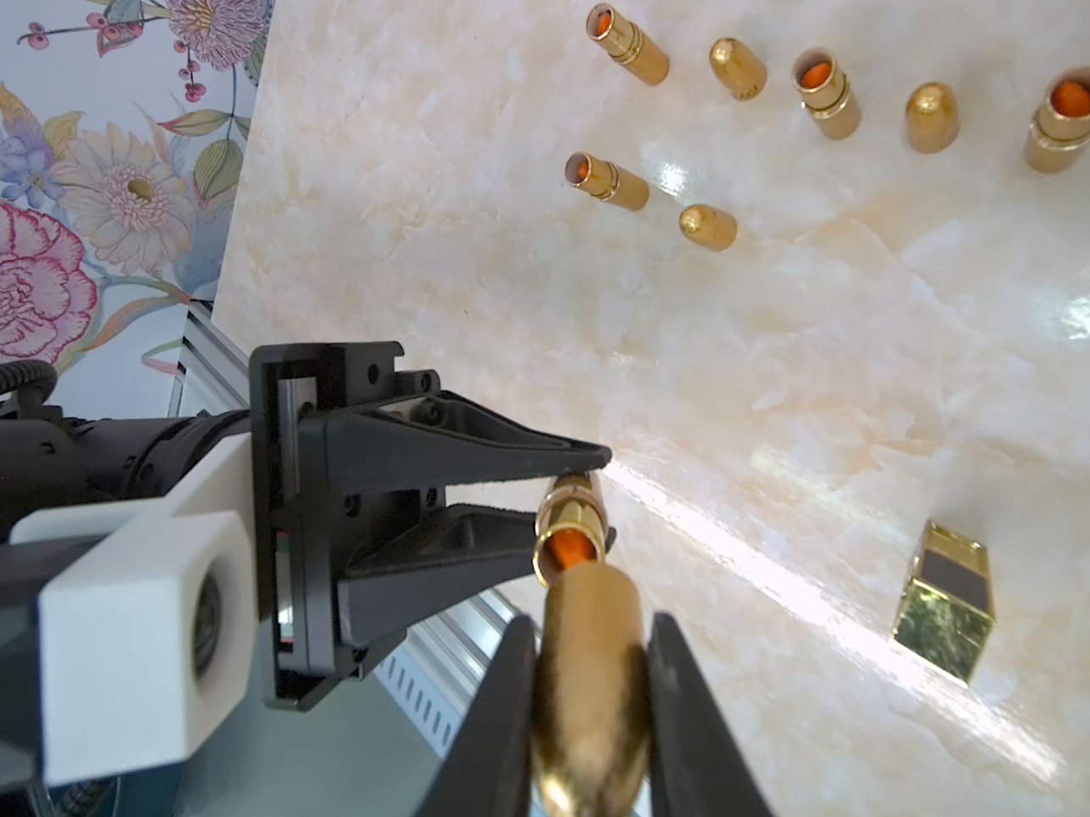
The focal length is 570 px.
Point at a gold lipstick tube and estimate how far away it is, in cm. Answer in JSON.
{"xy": [617, 33], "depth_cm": 27.4}
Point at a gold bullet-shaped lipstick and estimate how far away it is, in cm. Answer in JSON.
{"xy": [588, 708], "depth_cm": 7.7}
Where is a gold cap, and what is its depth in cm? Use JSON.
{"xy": [740, 72], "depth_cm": 26.7}
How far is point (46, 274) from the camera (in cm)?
53.8
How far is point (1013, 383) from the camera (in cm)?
22.7
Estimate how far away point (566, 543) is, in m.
0.131
